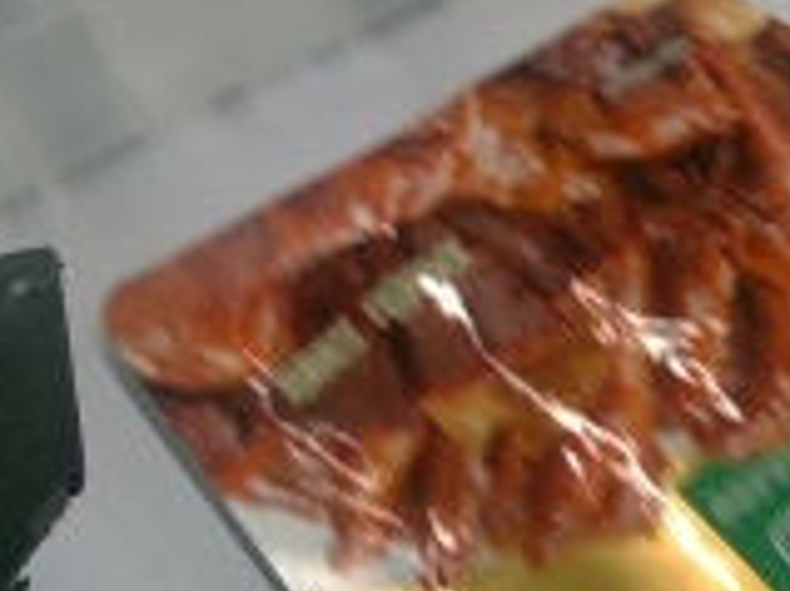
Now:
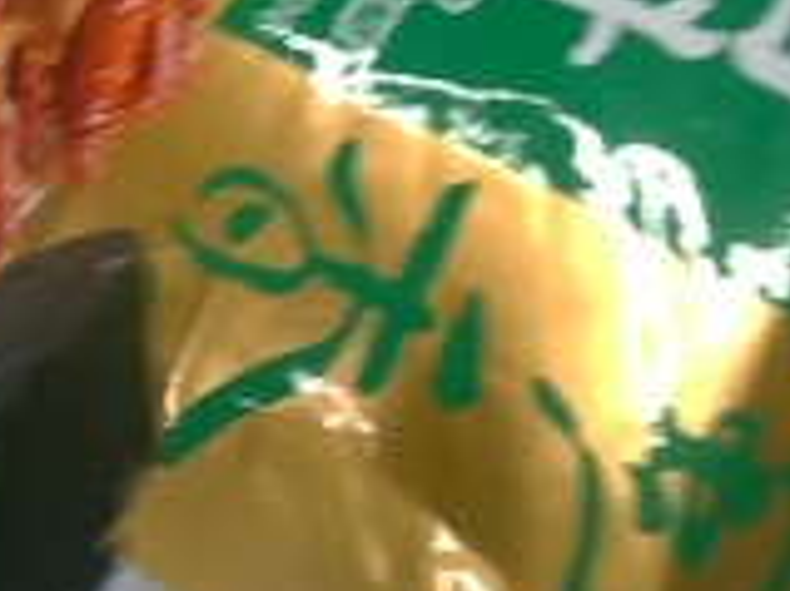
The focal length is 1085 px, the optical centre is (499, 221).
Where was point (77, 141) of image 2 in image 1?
[539, 529]
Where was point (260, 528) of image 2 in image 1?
out of view
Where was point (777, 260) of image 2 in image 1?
out of view
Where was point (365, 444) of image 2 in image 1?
out of view
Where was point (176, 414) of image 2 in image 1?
out of view
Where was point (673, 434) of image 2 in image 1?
out of view
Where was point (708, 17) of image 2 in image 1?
out of view
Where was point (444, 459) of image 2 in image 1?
out of view
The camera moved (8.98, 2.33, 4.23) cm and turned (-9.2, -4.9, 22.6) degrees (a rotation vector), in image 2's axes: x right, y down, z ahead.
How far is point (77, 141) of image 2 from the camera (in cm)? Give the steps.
Match in image 1: (539, 529)
Lens distortion: small
Without the rotation = (539, 529) rotated by (9.2, 4.9, -22.6) degrees = (708, 298)
Shift in x = 708 − 77 = 631 px
Pixels from centre = 708 − 499 = 209 px
Depth = (focal length × move right − pixels from centre × move ahead) / shift = (1085 × 8.98 − 209 × 4.23) / 631 = (9743.3 − 884.07) / 631 = 8859.23 / 631 = 14.0 cm
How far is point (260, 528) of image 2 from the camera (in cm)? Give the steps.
Match in image 1: out of view, so can't triangulate
Depth ≈ 11.7 cm
